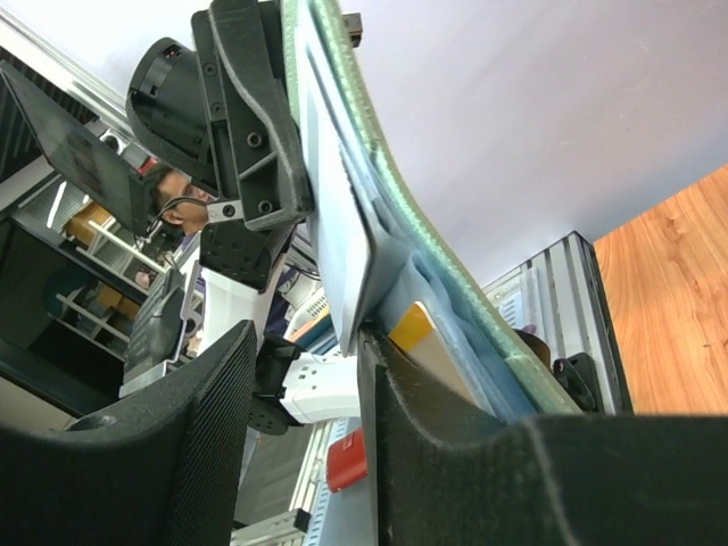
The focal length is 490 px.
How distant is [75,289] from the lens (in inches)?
160.49

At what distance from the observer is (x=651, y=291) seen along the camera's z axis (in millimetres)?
520

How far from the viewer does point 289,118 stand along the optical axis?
16.2cm

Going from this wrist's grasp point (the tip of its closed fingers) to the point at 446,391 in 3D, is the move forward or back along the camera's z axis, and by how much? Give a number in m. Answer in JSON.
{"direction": "back", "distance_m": 0.056}

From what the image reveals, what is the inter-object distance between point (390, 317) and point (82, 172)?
0.715 metres

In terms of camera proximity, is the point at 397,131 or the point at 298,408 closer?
the point at 298,408

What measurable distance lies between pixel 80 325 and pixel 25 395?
77.6cm

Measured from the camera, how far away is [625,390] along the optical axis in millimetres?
475

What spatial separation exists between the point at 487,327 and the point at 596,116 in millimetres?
570

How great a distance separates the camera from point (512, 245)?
2.336 feet

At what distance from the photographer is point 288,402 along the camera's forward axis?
1.644 feet

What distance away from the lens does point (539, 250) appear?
27.91 inches

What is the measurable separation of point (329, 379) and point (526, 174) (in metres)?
0.366

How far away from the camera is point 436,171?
2.167ft

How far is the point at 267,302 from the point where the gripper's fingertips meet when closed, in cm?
25.7

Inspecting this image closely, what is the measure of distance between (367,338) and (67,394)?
420.9 centimetres

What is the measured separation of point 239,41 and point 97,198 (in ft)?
2.283

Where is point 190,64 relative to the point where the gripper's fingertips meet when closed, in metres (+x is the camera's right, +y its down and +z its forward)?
(-0.085, -0.142, 0.132)

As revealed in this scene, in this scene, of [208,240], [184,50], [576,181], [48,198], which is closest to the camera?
[184,50]

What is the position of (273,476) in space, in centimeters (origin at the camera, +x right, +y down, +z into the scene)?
(-54.6, 121.8, 290.1)

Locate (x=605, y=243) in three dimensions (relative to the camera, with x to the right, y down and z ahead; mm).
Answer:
(292, -35, 616)

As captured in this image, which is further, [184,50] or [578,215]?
[578,215]

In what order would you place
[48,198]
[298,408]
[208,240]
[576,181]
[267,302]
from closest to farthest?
[208,240] → [267,302] → [298,408] → [576,181] → [48,198]

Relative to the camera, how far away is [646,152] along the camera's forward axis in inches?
23.13

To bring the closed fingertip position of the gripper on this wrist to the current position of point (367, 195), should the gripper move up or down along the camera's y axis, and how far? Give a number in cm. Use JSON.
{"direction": "up", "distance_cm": 3.4}

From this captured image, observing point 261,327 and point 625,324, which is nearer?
point 261,327

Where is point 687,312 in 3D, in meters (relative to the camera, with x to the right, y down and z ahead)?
(0.297, 0.036, 0.471)
